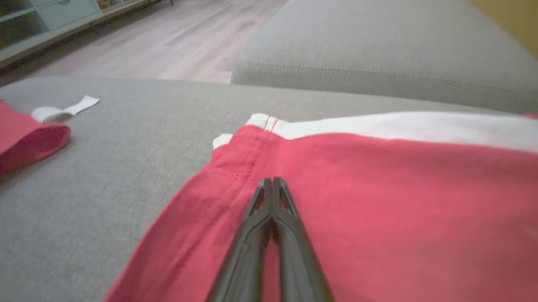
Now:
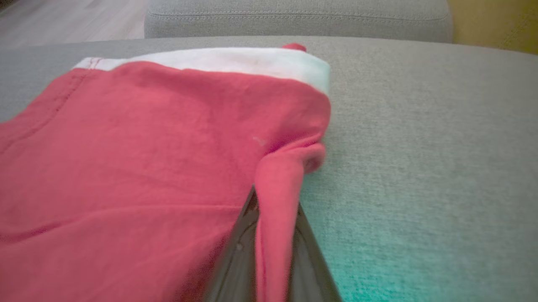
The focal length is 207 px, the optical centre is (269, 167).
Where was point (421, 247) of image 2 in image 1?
out of view
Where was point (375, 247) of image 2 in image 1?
out of view
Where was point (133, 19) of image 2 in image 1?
[204, 59]
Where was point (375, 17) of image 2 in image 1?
[475, 84]
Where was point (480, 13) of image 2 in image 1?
out of view
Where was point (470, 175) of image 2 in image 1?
out of view
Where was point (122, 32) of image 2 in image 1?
[193, 69]
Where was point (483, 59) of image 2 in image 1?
out of view
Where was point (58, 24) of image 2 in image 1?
[139, 56]
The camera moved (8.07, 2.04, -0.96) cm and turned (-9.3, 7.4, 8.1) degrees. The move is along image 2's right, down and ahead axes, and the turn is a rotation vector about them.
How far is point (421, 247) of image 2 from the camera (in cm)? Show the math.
Match in image 1: out of view, so can't triangulate
Depth by eye ≈ 9.1 cm
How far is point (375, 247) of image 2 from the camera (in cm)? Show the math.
Match in image 1: out of view, so can't triangulate
Depth by eye ≈ 9.2 cm
